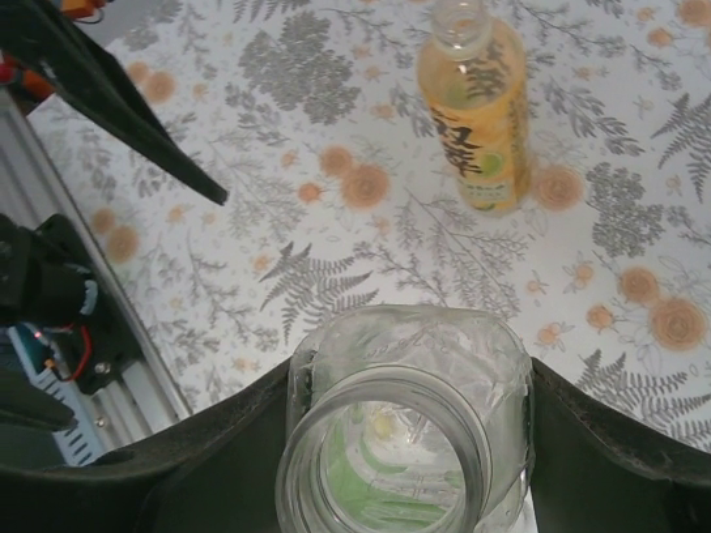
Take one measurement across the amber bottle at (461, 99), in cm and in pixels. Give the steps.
Real size ≈ 5.9 cm
Opposite edges: (425, 101), (525, 97)
Size in pixels = √((525 - 425)² + (101 - 97)²) = 100 px
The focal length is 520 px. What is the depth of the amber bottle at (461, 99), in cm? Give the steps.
Distance from the camera = focal length · real size / size in pixels = 520 · 5.9 / 100 = 30.7 cm
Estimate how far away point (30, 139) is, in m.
0.594
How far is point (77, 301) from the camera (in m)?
0.492
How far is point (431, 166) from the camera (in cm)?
46.9
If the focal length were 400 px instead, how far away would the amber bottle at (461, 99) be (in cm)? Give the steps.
Distance from the camera = focal length · real size / size in pixels = 400 · 5.9 / 100 = 23.6 cm
